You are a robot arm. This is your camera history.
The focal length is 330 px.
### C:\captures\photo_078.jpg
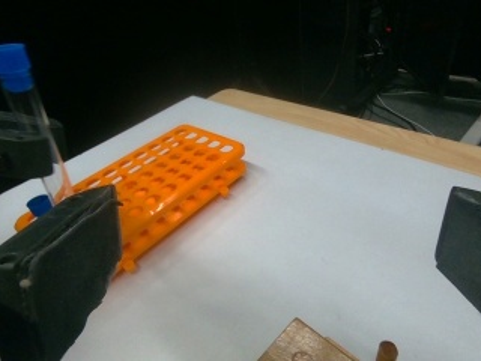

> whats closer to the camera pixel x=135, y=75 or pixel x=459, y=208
pixel x=459, y=208
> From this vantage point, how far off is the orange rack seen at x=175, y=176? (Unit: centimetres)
about 36.7 centimeters
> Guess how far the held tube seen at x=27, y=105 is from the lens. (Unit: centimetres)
about 16.2 centimeters
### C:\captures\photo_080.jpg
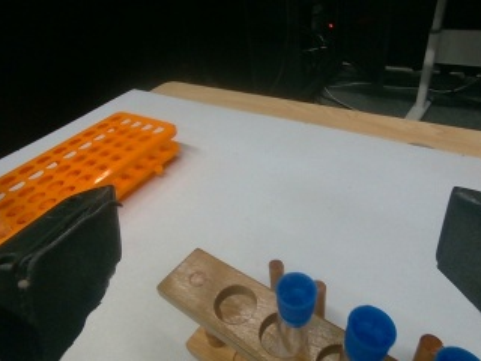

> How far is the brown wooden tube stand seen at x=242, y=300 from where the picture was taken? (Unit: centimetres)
about 17.9 centimeters
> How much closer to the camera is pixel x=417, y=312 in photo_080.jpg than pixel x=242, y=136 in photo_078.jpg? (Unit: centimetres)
27.6 centimeters
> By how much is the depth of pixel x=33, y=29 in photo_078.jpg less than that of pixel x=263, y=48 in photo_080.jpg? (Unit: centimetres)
68.9 centimeters
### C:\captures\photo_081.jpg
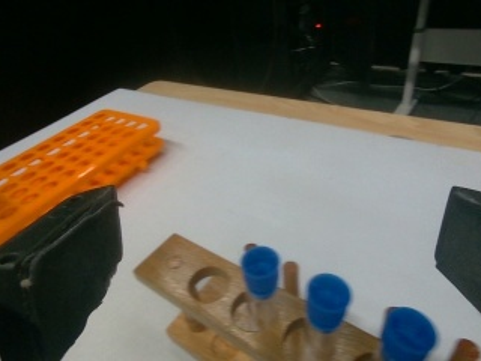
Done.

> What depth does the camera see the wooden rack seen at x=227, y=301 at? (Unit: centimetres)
about 16.7 centimeters
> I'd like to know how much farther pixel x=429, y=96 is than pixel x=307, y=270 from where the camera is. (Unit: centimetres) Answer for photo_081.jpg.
about 148.4 centimeters
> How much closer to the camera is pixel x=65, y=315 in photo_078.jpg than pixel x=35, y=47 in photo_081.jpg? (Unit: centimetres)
100.2 centimeters
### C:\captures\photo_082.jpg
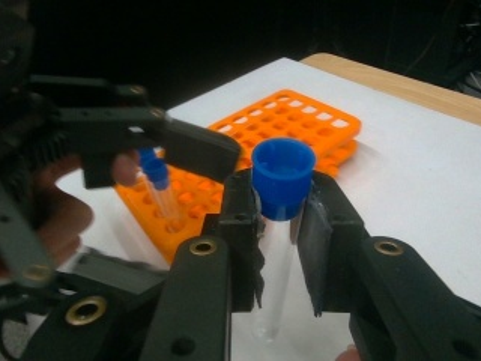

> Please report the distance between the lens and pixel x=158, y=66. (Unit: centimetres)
about 106.1 centimeters
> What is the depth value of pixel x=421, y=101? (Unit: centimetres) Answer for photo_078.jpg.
about 181.7 centimeters
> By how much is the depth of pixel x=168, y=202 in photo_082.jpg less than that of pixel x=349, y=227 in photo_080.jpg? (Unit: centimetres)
6.4 centimeters
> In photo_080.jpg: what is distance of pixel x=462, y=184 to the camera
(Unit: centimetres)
about 33.6 centimeters
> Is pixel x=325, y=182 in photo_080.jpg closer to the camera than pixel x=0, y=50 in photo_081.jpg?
yes
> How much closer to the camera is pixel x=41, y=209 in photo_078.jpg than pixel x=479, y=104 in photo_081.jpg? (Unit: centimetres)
137.6 centimeters
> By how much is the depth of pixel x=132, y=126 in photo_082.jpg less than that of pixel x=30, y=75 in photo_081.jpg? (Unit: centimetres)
90.9 centimeters
